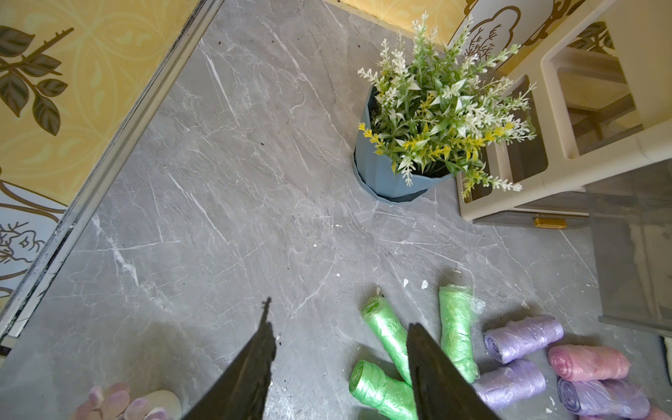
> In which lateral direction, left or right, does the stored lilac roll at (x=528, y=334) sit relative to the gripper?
Right, that's it.
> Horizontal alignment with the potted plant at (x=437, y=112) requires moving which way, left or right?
The answer is right.
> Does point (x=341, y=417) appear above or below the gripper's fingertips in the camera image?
In the camera image, point (x=341, y=417) is below the gripper's fingertips.
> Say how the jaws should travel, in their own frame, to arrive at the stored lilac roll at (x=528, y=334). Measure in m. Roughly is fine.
It's 0.26 metres to the right, 0.20 metres down and 0.14 metres forward.
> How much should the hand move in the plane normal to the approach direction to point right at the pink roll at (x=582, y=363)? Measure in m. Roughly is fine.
Aligning the claw with the pink roll at (x=582, y=363) in the gripper's own frame takes 0.33 metres to the right and 0.24 metres down.
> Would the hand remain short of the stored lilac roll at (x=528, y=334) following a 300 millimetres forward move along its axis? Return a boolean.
false
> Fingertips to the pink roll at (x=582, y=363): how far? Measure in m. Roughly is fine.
About 0.42 metres straight-line.
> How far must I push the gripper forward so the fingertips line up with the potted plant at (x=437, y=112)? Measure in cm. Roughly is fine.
Roughly 17 centimetres.
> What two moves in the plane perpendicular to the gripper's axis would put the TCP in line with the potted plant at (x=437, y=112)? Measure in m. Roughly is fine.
The alignment correction needed for the potted plant at (x=437, y=112) in the end effector's frame is 0.09 metres to the right and 0.06 metres up.
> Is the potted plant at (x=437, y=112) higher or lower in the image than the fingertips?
The potted plant at (x=437, y=112) is higher in the image.
